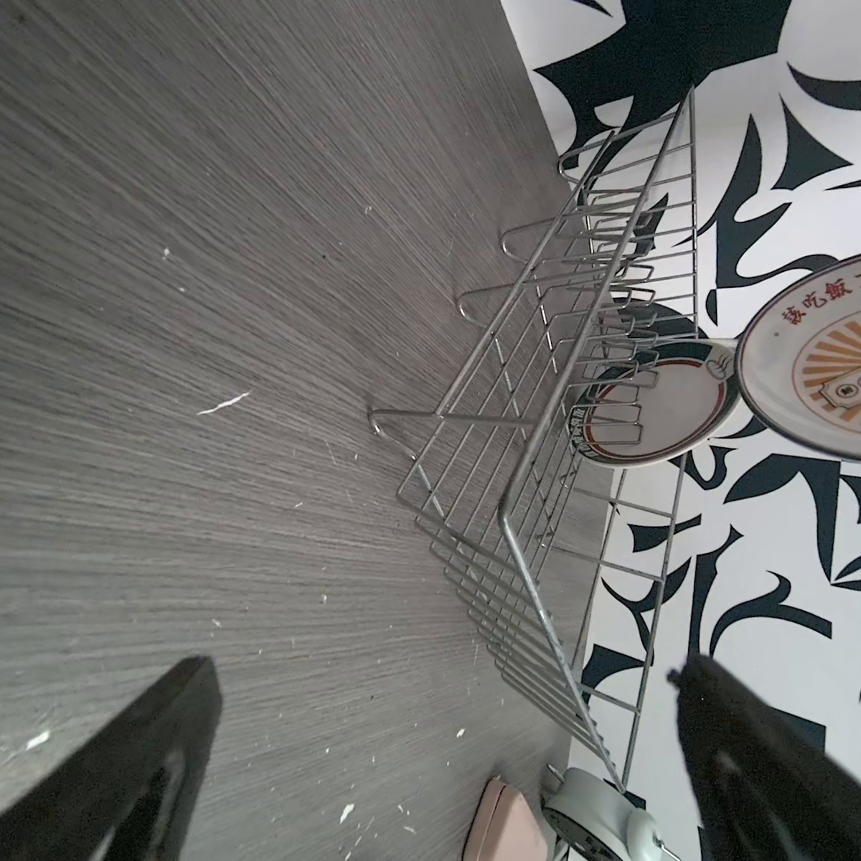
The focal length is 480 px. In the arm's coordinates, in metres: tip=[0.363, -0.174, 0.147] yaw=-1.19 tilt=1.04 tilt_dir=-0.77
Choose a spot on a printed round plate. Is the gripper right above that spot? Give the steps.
Printed round plate: at (856, 356)
Spot straight below the gripper: (106, 550)
Error right in the picture ≈ 0.389 m
Error up in the picture ≈ 0.061 m
Picture right, in the arm's axes = (cos(yaw), sin(yaw)) = (cos(-1.19), sin(-1.19)) = (0.372, -0.928)
Picture up, in the arm's axes = (-sin(yaw), cos(yaw)) = (0.928, 0.372)
Move = error right * picture right + error up * picture up = 0.389 * (0.372, -0.928) + 0.061 * (0.928, 0.372) = (0.201, -0.338) m
Goal = tip + move = (0.363, -0.174) + (0.201, -0.338) = (0.564, -0.512) m
Distance to move = sqrt(0.201^2 + (-0.338)^2) = 0.393 m
Lined up (within 0.02 m)? 0.393 >= 0.02, so no
